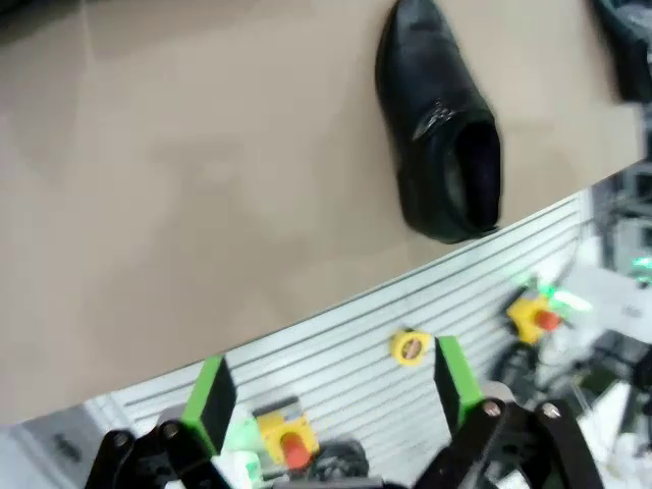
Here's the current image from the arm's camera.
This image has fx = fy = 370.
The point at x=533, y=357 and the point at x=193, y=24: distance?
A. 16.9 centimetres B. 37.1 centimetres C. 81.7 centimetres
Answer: C
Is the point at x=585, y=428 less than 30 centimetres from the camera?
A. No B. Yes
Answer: A
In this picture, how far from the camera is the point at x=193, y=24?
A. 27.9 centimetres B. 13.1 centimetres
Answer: A
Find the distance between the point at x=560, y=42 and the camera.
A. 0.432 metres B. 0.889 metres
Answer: A
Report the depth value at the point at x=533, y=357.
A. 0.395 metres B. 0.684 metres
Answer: B
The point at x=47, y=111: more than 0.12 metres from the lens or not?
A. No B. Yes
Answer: B
